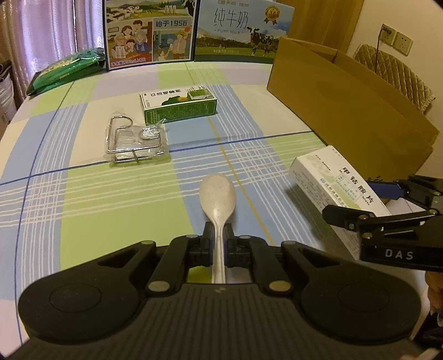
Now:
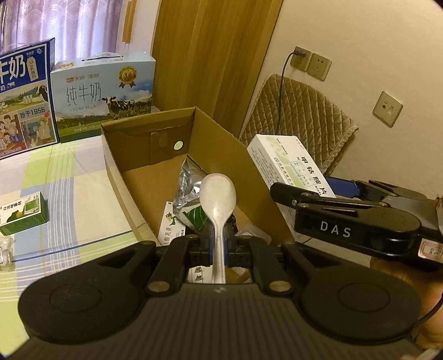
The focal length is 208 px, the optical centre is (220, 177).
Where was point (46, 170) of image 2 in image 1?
[190, 77]
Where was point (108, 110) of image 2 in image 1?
[250, 39]
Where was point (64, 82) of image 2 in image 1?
[216, 2]
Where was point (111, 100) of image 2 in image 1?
[255, 31]
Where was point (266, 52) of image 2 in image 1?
[356, 25]
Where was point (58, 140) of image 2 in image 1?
[192, 58]
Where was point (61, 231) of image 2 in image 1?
[239, 123]
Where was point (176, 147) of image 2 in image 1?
hidden
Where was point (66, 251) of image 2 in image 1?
[251, 141]
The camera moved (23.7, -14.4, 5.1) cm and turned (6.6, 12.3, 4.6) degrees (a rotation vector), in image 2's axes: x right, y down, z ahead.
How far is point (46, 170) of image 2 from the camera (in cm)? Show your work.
Match in image 1: (190, 77)
Lens distortion: too large to triangulate
Estimated depth ≈ 35.7 cm
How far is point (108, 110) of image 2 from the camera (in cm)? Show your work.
Match in image 1: (250, 39)
Lens distortion: too large to triangulate
Estimated depth ≈ 46.0 cm
